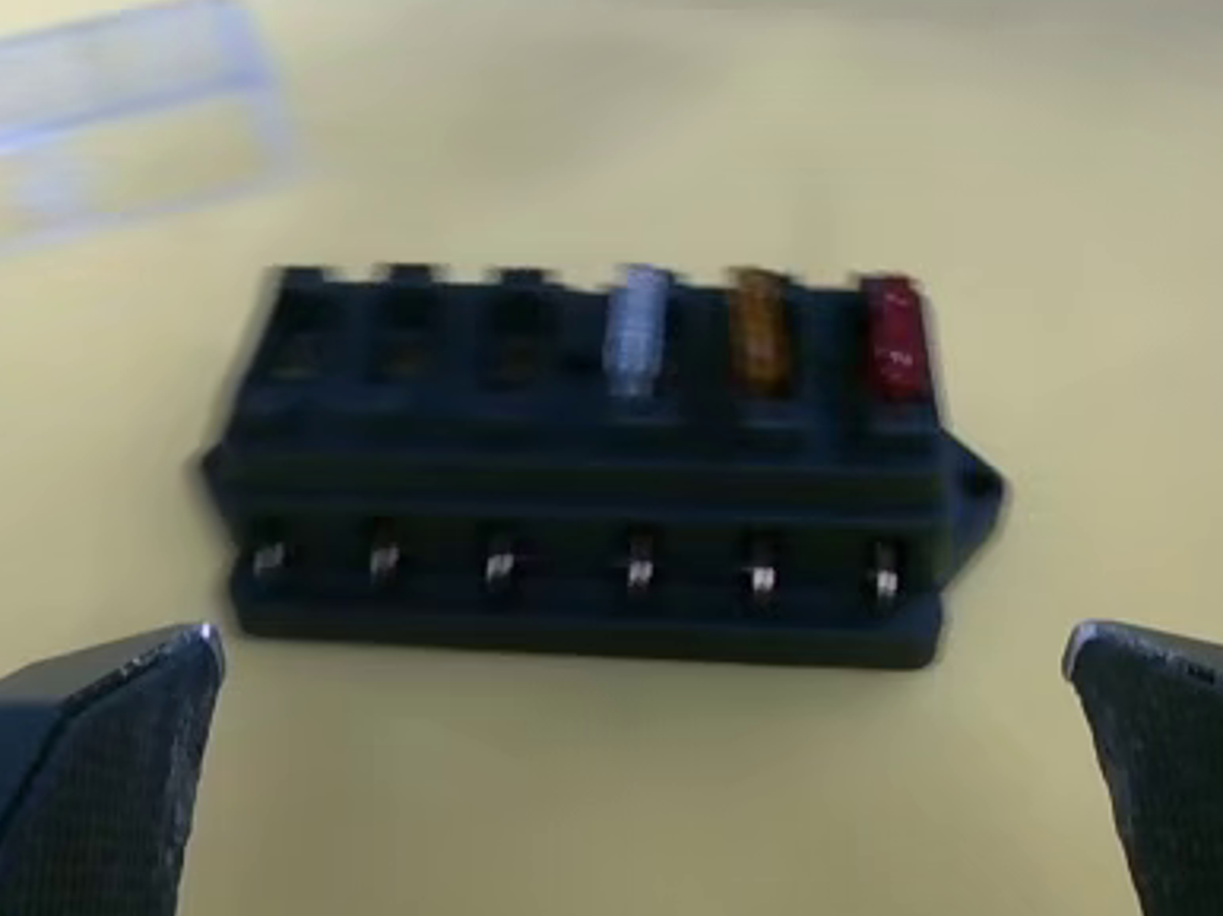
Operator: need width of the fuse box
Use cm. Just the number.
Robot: 4.8
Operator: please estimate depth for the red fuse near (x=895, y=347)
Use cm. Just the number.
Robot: 15.5
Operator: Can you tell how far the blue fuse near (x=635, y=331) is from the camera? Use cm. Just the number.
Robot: 16.0
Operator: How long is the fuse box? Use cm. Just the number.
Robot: 10.3
